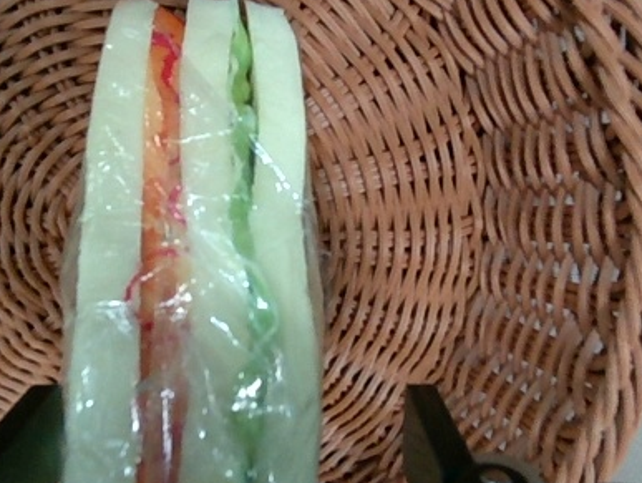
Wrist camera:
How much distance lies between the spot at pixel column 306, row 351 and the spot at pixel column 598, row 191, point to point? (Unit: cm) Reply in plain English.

Straight-line distance, the spot at pixel column 306, row 351 to the spot at pixel column 598, row 191: 8.7 centimeters.

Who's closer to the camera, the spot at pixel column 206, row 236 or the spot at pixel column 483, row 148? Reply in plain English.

When the spot at pixel column 206, row 236 and the spot at pixel column 483, row 148 are compared by distance to the camera, the closer is the spot at pixel column 206, row 236.

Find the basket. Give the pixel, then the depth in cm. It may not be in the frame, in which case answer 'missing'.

column 493, row 108, 18.5 centimeters

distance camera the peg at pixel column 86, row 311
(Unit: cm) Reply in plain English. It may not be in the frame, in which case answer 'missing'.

missing

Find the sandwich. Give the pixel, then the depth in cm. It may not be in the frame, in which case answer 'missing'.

column 198, row 324, 13.0 centimeters

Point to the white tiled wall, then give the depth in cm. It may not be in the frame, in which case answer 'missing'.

missing

